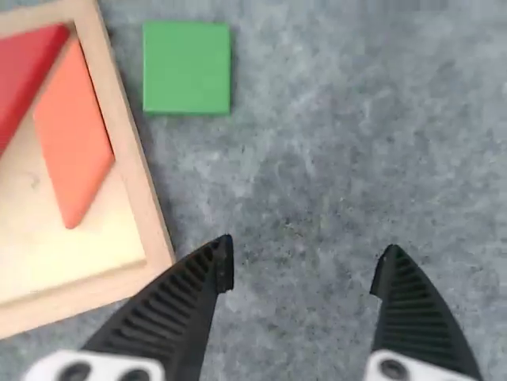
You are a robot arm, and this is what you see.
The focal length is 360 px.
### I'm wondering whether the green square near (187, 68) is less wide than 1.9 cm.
Nope

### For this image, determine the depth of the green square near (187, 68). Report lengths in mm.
147

